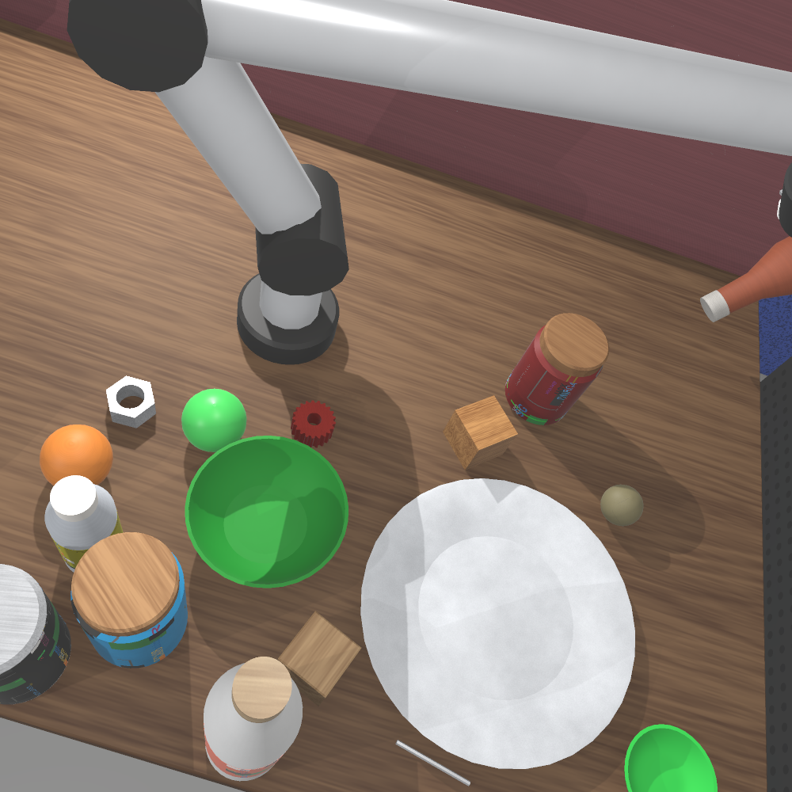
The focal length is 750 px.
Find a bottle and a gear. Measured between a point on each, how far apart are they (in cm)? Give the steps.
Bottle: pixel (251, 718), depth ≈ 38.0 cm
Gear: pixel (316, 417), depth ≈ 71.6 cm
Offset across the image ≈ 14.2 cm
Depth offset = 71.6 - 38.0 = 33.6 cm
Straight-line distance = √(offset across the image² + depth offset²) = √(14.2² + 33.6²) = 36.5 cm
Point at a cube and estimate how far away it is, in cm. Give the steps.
Pixel: (479, 432)
Edges: (452, 447), (506, 416)
Size in pixels = √((506 - 452)² + (447 - 416)²) = 62 px
Real size ≈ 6.1 cm
Distance = focal length × real size / size in pixels = 750 × 6.1 / 62 = 73.8 cm
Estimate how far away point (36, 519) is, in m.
0.63
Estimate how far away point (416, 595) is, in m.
0.66
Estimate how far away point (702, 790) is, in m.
0.62
